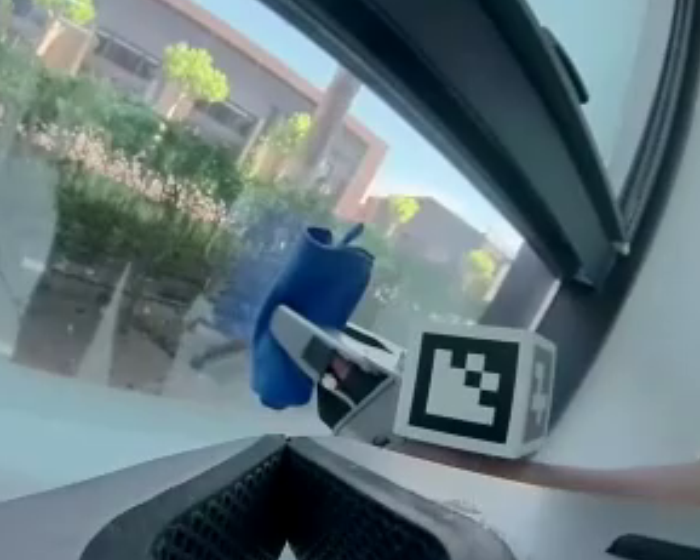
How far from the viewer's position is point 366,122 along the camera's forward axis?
1.106 feet

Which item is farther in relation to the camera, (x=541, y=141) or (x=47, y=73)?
(x=541, y=141)

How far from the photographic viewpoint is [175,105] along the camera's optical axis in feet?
0.783

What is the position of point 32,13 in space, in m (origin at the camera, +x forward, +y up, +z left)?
(0.148, 0.176, 0.199)

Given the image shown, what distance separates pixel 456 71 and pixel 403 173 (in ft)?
0.474

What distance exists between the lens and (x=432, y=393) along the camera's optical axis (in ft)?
0.619

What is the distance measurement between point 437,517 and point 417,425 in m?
0.124

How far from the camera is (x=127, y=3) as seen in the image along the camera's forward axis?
183 mm

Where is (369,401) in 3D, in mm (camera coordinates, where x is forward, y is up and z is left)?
(209, -70, -12)

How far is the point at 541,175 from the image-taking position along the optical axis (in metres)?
0.373

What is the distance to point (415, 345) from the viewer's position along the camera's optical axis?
0.653ft

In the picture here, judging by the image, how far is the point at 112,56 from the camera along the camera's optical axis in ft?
0.640

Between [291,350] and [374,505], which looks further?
[291,350]

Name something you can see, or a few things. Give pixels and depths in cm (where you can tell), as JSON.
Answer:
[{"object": "glass", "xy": [54, 224]}, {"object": "blue cloth", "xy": [318, 282], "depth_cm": 27.2}]

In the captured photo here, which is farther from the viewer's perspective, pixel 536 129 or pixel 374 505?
pixel 536 129

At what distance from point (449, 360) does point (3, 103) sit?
32.4 centimetres

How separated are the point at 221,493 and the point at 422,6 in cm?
28.8

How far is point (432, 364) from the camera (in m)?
0.193
